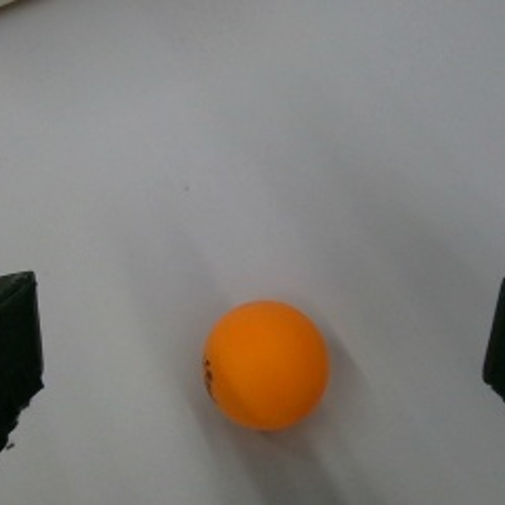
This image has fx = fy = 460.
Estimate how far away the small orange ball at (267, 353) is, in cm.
13.6
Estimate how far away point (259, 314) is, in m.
0.140
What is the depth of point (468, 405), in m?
0.155
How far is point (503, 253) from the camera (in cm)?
17.5
